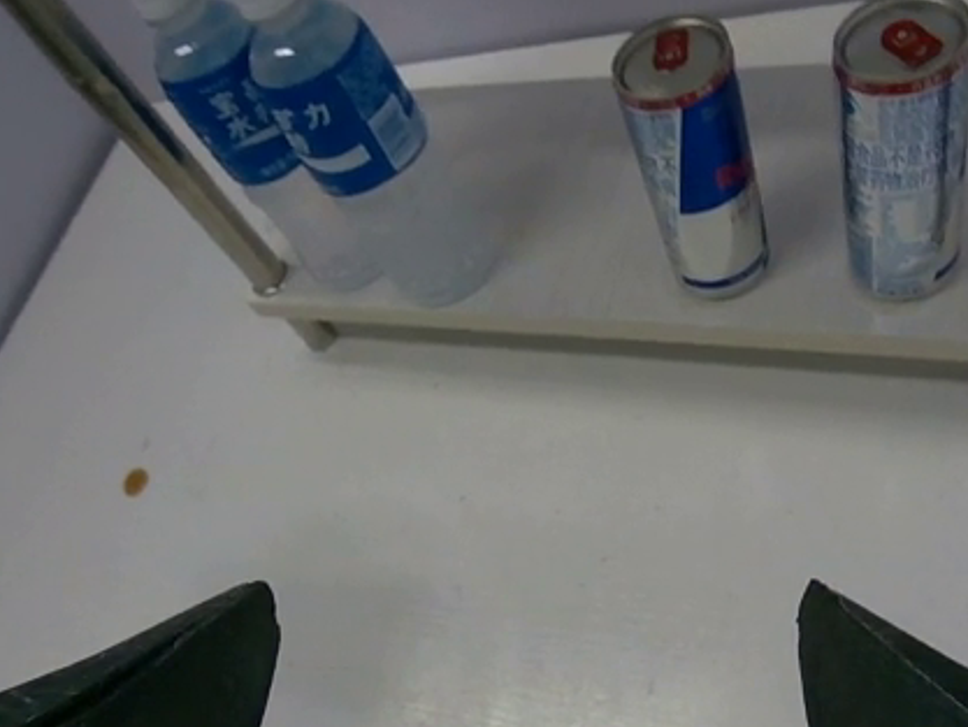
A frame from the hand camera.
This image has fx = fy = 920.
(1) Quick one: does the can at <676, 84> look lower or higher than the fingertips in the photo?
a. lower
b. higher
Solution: b.
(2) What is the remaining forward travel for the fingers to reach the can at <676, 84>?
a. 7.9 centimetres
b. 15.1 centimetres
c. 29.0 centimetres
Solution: c.
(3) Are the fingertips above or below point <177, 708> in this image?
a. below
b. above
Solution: b.
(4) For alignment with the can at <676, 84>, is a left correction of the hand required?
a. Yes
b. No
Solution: b.
